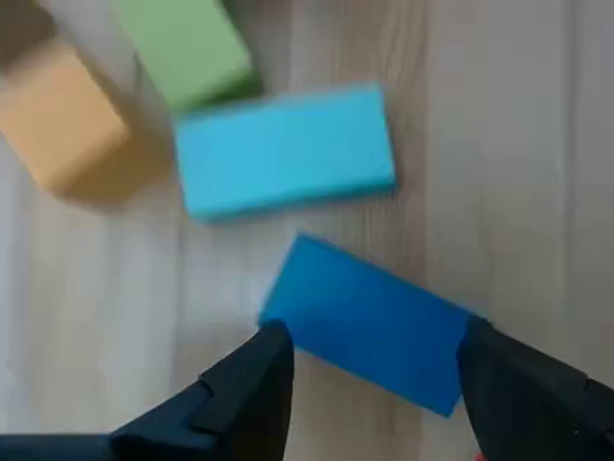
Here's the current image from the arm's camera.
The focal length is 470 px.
If y counts upward from the bottom of the image, does min(y of the green block located at (191, 49), y of the blue block located at (379, 328)) equal the y of the green block located at (191, 49)? -> no
To help a person at the camera spot the green block located at (191, 49), should I tell them it's right or left of the blue block located at (379, 328)? -> left
In OpenGL-style texture coordinates with v = 0 at the bottom of the image, which has the greater v, the blue block located at (379, 328) or the green block located at (191, 49)? -> the green block
If the green block located at (191, 49) were slid straight toward the blue block located at (379, 328), would it move left or right across the image? -> right
